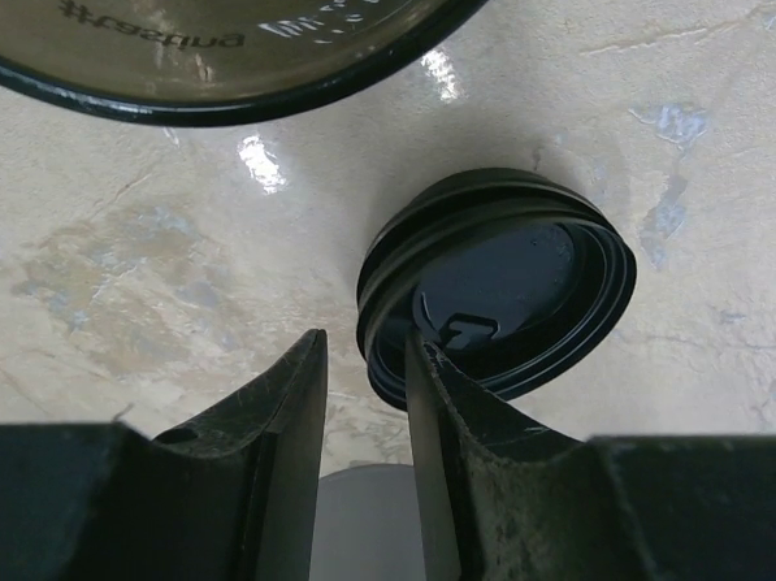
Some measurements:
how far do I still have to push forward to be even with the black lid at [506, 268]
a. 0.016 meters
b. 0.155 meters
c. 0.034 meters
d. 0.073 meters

c

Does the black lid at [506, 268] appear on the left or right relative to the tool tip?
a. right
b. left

a

